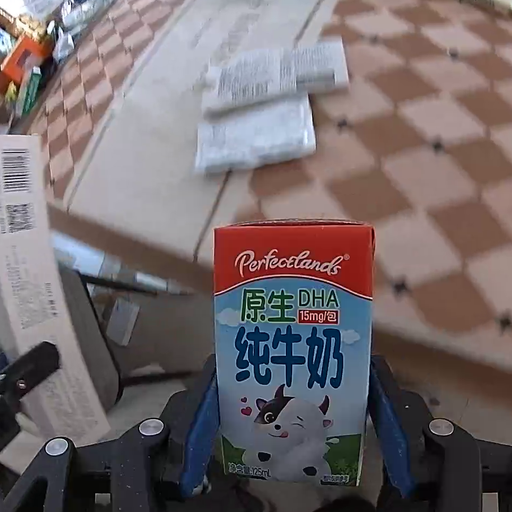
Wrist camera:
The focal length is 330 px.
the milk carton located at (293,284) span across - 4.5 centimetres
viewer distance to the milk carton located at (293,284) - 9.2 centimetres
